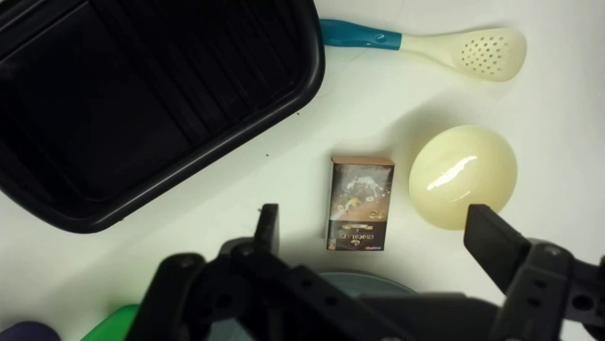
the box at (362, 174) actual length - 0.075 m
